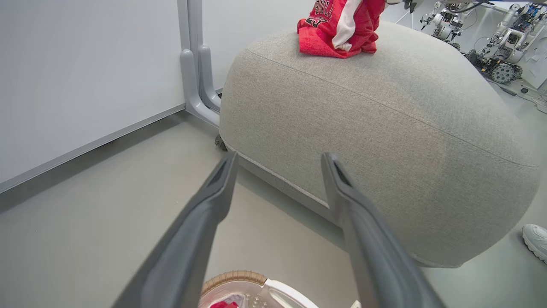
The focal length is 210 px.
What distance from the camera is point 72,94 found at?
393 mm

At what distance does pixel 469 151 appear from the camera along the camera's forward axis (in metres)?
0.273

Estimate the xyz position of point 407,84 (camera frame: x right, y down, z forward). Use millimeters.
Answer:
(211, -99, 325)

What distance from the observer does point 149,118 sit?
56.9 cm

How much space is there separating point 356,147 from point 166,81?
0.515 metres

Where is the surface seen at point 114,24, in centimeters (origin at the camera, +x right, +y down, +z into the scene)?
(-31.9, -24.5, 40.1)

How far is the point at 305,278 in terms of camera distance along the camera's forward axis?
41.4 cm

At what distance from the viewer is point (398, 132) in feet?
0.973

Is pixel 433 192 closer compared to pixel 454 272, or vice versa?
pixel 433 192

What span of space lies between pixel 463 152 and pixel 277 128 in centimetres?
27.5

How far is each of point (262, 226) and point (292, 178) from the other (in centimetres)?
14.7

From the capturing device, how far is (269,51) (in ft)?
1.243

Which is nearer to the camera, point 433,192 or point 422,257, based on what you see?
point 433,192

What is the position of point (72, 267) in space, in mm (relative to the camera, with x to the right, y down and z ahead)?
(-356, 213, 345)

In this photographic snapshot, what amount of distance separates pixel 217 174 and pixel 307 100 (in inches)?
10.93

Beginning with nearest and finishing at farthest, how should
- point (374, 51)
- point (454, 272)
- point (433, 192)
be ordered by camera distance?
point (433, 192) < point (374, 51) < point (454, 272)

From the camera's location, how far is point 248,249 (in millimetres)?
435

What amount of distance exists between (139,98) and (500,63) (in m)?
3.590

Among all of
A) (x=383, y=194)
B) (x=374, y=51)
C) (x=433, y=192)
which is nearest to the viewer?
(x=433, y=192)

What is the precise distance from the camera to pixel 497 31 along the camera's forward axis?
7.823 ft

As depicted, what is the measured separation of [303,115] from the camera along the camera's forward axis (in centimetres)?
34.6

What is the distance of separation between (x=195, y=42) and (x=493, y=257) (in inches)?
39.89

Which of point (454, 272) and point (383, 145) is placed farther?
point (454, 272)
